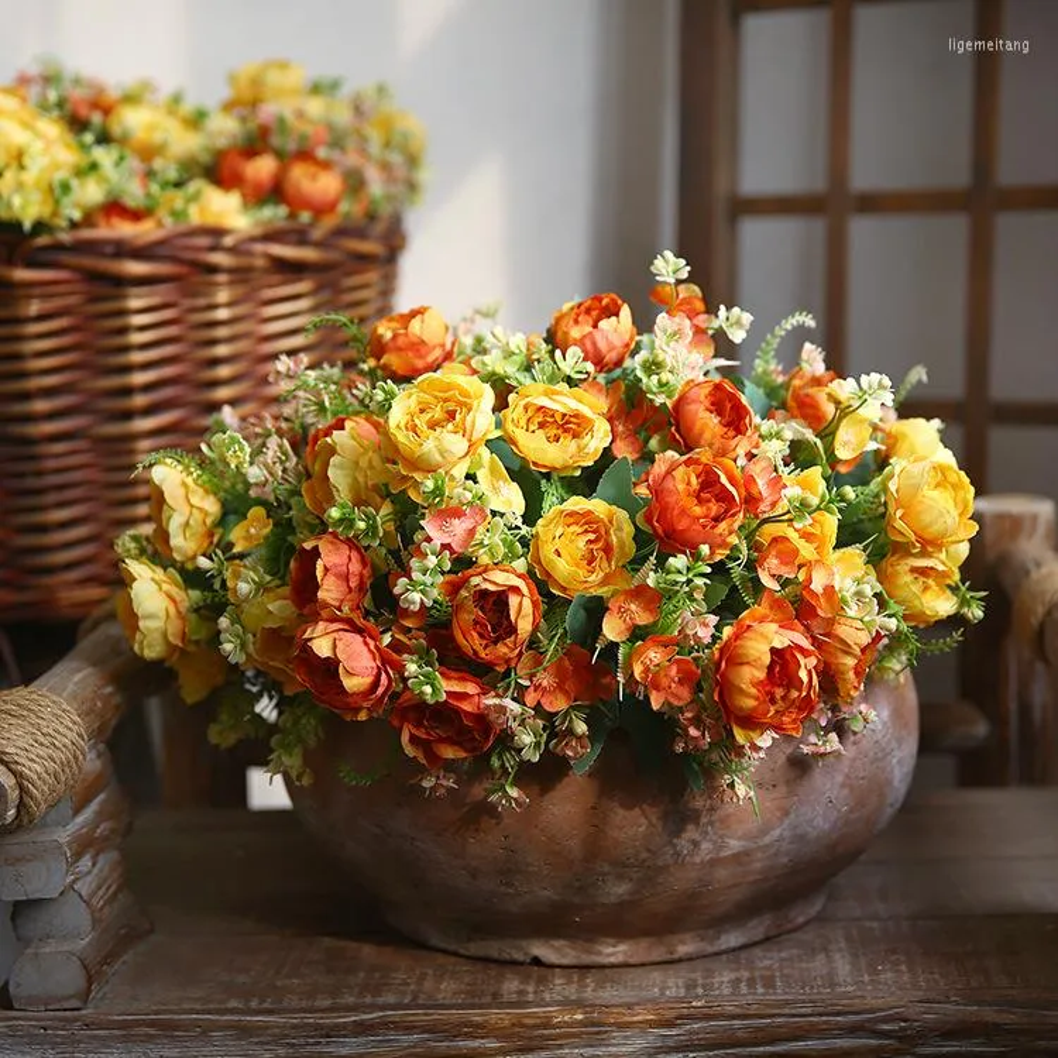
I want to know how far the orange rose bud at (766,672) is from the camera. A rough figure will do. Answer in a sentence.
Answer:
It's about 1.2 m away.
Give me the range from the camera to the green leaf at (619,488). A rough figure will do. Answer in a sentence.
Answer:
I'd say 1.2 m.
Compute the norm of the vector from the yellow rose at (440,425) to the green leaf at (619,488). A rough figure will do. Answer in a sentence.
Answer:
It comes to 0.1 m.
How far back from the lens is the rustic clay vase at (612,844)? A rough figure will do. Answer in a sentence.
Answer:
That's 1.2 m.
